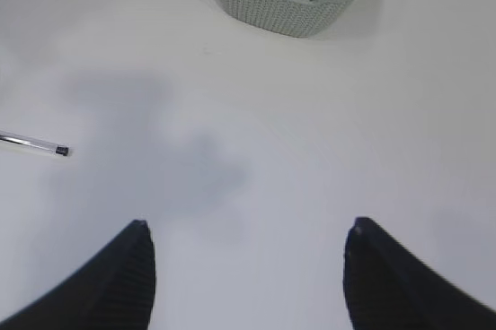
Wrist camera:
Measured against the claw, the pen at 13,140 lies left.
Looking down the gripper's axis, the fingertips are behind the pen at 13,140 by 26.8 centimeters.
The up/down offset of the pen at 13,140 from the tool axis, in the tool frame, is 9.2 centimeters down.
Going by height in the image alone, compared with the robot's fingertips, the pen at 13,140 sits higher.
